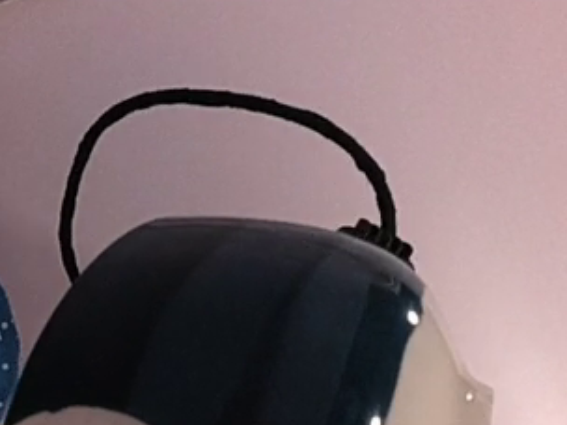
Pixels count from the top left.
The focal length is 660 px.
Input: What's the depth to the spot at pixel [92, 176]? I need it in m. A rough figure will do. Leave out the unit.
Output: 0.78
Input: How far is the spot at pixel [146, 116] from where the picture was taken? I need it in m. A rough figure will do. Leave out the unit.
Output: 0.78
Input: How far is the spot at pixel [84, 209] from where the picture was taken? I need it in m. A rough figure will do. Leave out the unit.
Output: 0.78
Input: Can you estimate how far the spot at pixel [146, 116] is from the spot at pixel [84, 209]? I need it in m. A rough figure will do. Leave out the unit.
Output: 0.14
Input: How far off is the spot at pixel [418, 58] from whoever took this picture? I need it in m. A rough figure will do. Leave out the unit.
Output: 0.78
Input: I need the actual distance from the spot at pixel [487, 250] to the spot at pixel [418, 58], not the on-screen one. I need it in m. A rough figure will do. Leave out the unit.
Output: 0.25
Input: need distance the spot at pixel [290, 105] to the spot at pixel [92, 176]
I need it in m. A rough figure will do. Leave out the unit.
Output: 0.25
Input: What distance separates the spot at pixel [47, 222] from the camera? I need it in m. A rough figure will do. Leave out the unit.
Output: 0.78
